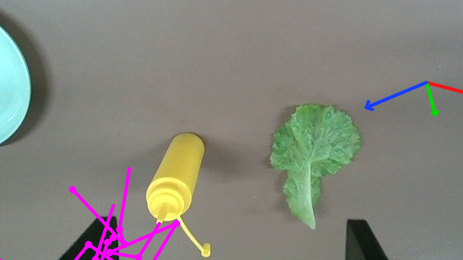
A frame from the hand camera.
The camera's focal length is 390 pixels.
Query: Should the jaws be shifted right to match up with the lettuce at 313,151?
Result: yes
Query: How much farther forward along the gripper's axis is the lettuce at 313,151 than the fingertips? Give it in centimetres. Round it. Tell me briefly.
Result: About 35 cm.
